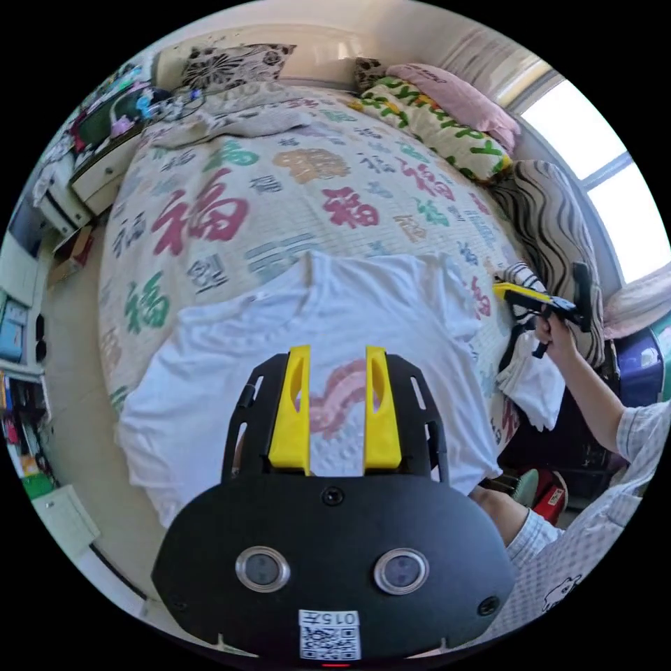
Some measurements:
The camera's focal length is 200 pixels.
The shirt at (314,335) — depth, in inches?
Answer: 11in
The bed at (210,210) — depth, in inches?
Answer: 10in
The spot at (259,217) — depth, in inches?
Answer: 12in
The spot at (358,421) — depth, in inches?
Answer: 11in
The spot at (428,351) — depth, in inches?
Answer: 13in
